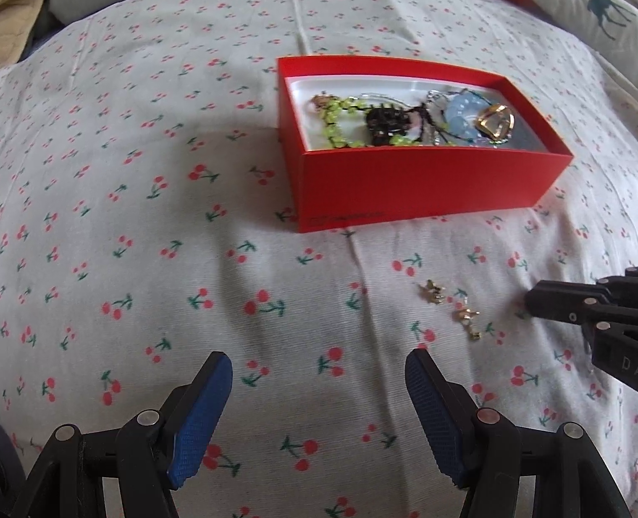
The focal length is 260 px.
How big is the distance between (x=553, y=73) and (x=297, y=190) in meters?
0.50

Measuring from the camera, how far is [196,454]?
7.0 cm

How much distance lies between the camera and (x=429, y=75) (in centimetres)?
18.3

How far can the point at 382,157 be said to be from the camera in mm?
128

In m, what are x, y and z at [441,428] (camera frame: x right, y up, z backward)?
(0.035, -0.048, -0.073)

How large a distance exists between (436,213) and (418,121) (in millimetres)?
56

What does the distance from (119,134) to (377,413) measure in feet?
0.86

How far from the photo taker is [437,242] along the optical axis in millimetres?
171

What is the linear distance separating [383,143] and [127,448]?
16.5cm

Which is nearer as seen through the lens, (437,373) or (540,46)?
(437,373)

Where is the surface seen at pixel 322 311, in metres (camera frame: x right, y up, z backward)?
(0.002, -0.025, -0.145)

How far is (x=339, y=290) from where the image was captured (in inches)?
5.93

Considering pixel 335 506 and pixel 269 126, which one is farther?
pixel 269 126

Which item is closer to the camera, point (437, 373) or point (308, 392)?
point (437, 373)

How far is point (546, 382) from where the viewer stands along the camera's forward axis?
0.417 feet

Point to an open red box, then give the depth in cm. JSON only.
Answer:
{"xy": [404, 187], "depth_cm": 14.9}

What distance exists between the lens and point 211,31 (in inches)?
10.86

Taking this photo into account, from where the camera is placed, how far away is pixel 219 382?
0.10 m

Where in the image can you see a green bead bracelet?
(337, 112)

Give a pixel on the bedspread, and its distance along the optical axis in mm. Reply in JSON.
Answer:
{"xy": [153, 239], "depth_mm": 155}
